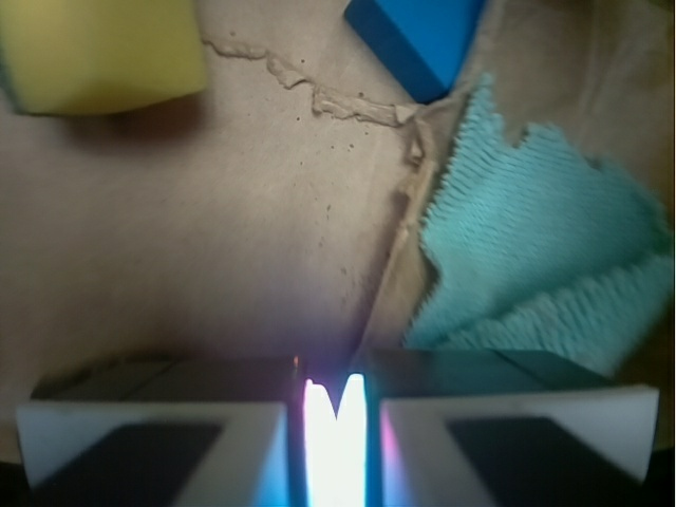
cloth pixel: (539, 255)
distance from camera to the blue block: 75 mm
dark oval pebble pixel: not in the image
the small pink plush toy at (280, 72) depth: no small pink plush toy in this image
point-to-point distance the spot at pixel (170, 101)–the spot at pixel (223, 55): 16 mm
